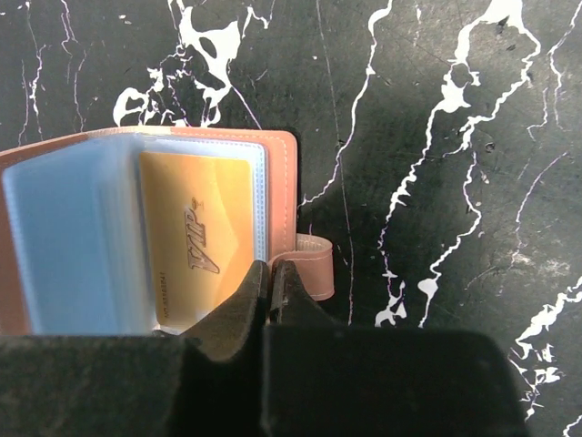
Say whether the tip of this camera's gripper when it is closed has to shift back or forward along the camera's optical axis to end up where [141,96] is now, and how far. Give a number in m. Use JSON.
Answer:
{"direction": "forward", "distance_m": 0.024}

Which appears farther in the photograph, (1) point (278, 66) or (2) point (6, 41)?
(2) point (6, 41)

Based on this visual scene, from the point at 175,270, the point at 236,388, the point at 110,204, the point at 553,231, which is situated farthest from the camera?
the point at 175,270

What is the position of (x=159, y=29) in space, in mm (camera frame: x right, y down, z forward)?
(-54, -77, 161)

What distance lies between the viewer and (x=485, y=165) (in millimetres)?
132

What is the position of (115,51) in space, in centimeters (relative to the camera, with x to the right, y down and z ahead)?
(-7.6, -7.3, 17.2)

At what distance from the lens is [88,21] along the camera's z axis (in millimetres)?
172

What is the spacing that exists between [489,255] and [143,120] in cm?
15.3

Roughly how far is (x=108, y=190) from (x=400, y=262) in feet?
0.386

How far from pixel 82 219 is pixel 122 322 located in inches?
1.90

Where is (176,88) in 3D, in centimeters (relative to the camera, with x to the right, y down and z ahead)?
(-4.8, -5.4, 16.6)

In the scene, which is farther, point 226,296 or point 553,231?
point 226,296

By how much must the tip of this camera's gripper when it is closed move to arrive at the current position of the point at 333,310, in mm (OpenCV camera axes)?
(25, 20, 19)

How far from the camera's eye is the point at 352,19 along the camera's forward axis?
134 mm

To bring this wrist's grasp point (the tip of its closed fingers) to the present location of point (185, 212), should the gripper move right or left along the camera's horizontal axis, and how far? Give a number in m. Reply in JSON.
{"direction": "left", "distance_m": 0.039}

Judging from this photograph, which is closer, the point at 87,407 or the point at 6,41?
the point at 87,407

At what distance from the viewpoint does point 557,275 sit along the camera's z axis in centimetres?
13.3

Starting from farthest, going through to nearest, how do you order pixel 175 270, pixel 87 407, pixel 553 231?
pixel 175 270 > pixel 553 231 > pixel 87 407

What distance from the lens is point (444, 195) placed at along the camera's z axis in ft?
0.457

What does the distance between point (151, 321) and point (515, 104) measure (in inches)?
6.87

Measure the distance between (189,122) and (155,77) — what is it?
24mm

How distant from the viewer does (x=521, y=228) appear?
0.436ft

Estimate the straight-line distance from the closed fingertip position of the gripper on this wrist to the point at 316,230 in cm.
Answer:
2.5

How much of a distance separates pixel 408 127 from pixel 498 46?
1.40 inches

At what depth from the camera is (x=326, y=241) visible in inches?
6.29

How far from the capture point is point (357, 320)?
0.165 metres

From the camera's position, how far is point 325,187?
154 millimetres
